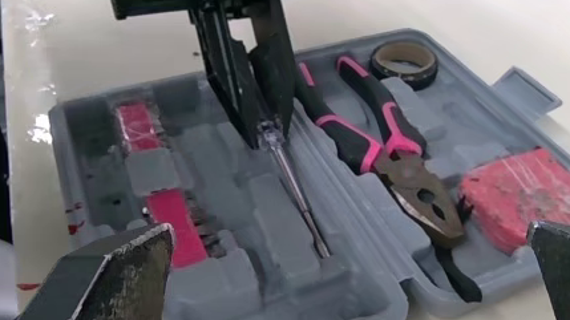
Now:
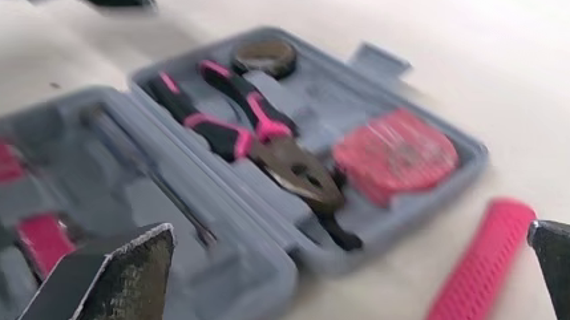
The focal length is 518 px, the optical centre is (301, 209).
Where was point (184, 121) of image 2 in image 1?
[315, 119]
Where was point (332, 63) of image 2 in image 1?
[475, 82]
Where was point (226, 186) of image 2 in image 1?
[348, 198]
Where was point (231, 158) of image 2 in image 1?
[358, 169]
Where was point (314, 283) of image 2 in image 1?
[420, 319]
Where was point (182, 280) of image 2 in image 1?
[292, 289]
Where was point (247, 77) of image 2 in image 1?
[385, 82]
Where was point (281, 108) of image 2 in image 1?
[414, 122]
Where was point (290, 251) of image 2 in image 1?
[403, 282]
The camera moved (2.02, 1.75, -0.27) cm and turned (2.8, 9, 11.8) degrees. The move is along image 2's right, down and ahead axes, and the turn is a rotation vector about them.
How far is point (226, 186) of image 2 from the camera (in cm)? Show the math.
Match in image 1: (348, 198)
Lens distortion: small
Without the rotation = (348, 198) rotated by (-2.8, -9, -11.8) degrees = (266, 222)
Parallax in x = 266 − 226 = 40 px
Pixels from centre = 266 − 301 = -35 px
Depth = (focal length × move right − pixels from centre × move ahead) ÷ parallax = (518 × 2.02 − (-35) × (-0.27)) ÷ 40 = (1046.36 − 9.45) ÷ 40 = 1036.91 ÷ 40 = 25.9 cm
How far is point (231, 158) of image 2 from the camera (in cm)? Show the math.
Match in image 1: (358, 169)
Lens distortion: small
Without the rotation = (358, 169) rotated by (-2.8, -9, -11.8) degrees = (270, 192)
Parallax in x = 270 − 231 = 39 px
Pixels from centre = 270 − 301 = -31 px
Depth = (focal length × move right − pixels from centre × move ahead) ÷ parallax = (518 × 2.02 − (-31) × (-0.27)) ÷ 39 = (1046.36 − 8.37) ÷ 39 = 1037.99 ÷ 39 = 26.6 cm
